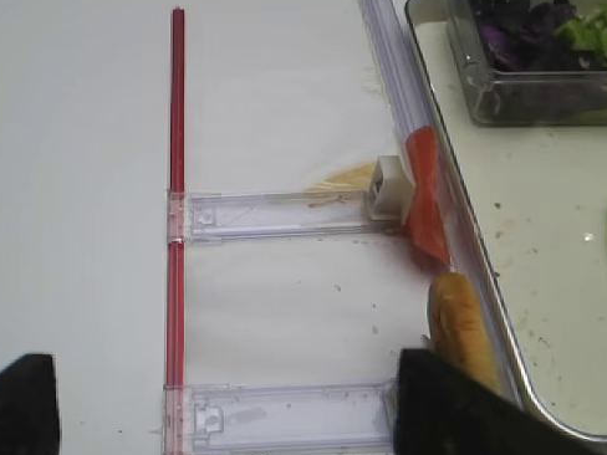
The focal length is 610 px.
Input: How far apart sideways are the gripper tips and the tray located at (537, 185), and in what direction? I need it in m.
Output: right: 0.213
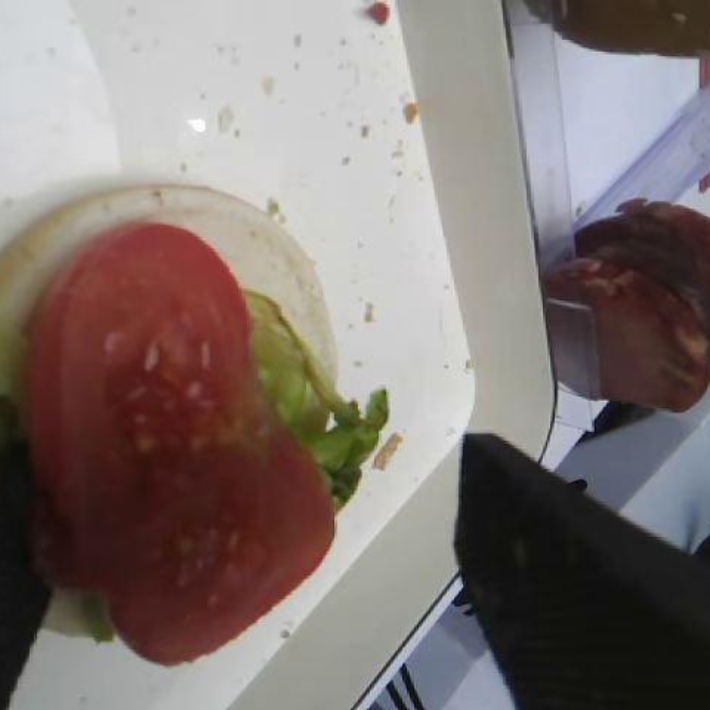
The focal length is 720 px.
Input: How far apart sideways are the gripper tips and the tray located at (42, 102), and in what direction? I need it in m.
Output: left: 0.039
